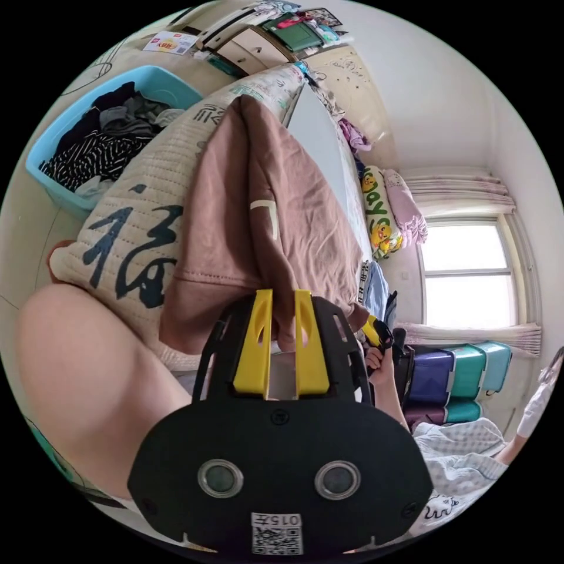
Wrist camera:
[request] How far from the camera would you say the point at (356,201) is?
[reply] around 38.3 in
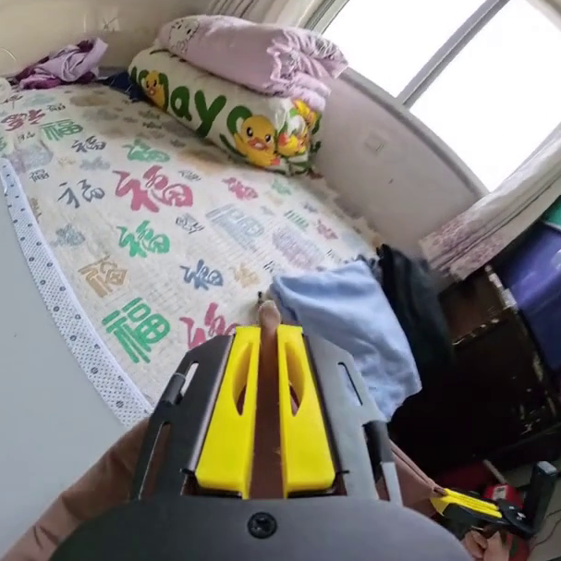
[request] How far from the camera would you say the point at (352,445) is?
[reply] around 2.4 in
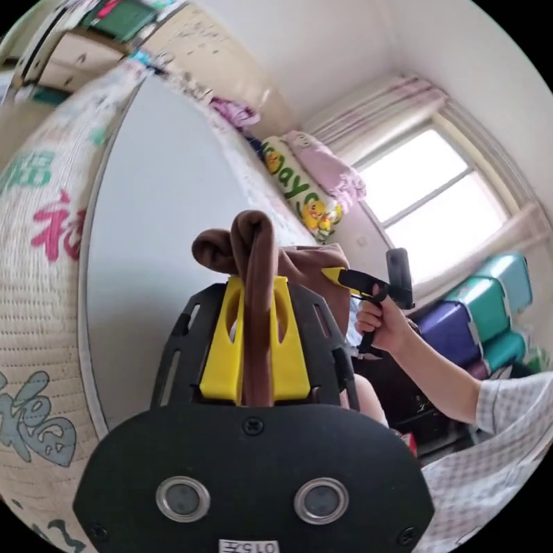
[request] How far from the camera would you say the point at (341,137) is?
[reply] around 69.6 in
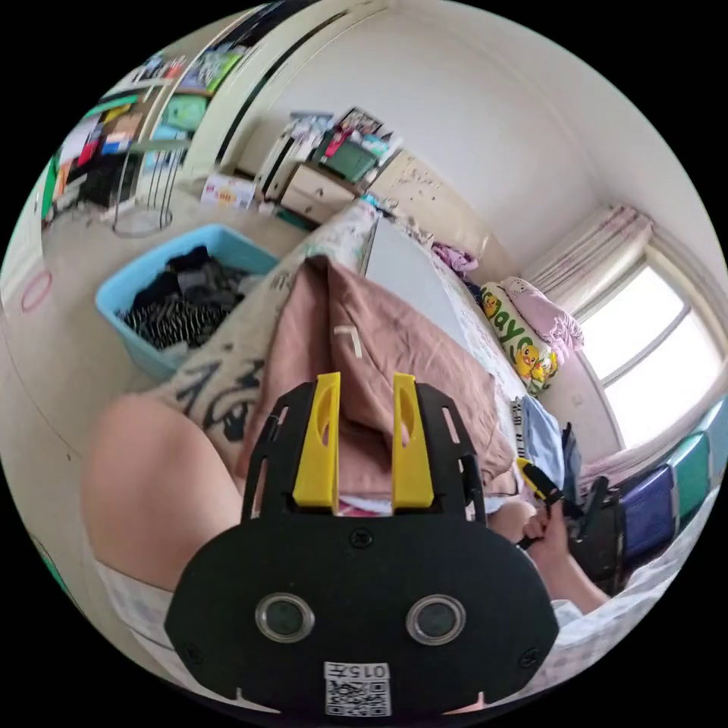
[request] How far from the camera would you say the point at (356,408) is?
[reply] around 8.6 in
